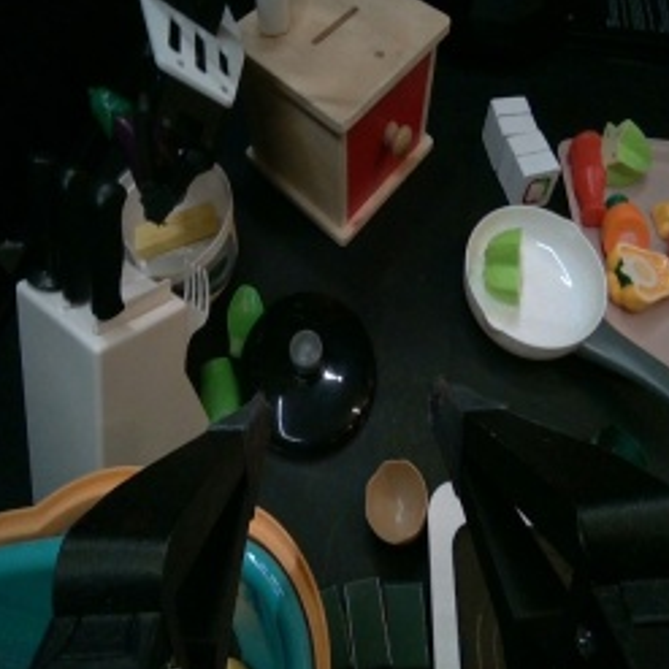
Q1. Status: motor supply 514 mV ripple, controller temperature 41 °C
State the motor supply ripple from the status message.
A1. 514 mV

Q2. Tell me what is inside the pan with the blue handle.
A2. The pan's handle is grey, not blue; a green toy piece is inside.

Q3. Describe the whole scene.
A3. A dark surface holds a mix of kitchen items and toys, seen from between two black gripper fingers. On the left are a white knife block, a clear container and a black lid, with a teal and orange container below. A wooden box with a red front stands at the top, and on the right are a white pan and a tray of toy vegetables.

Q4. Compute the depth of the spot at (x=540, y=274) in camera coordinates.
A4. ~40.4 cm.

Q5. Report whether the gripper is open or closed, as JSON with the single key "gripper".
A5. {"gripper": "open"}

